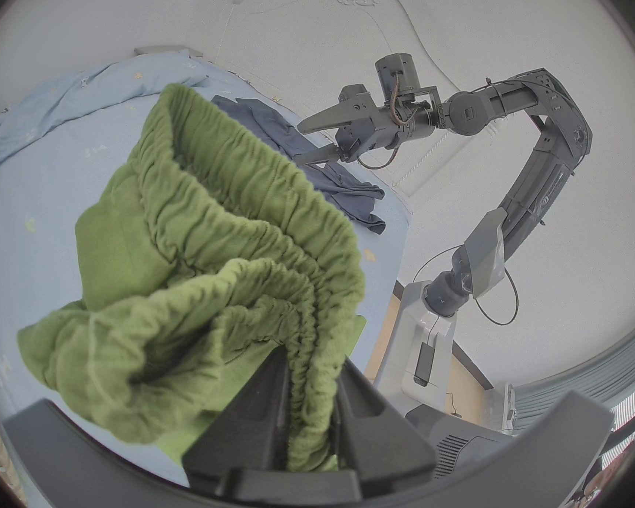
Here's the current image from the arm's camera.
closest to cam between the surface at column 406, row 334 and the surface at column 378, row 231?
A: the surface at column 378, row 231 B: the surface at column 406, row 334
B
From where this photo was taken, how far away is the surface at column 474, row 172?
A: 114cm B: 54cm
B
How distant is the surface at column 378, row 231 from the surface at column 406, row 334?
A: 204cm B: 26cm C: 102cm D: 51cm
B
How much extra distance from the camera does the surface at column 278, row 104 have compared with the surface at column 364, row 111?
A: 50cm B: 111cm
A
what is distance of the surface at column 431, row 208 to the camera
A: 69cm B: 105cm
A
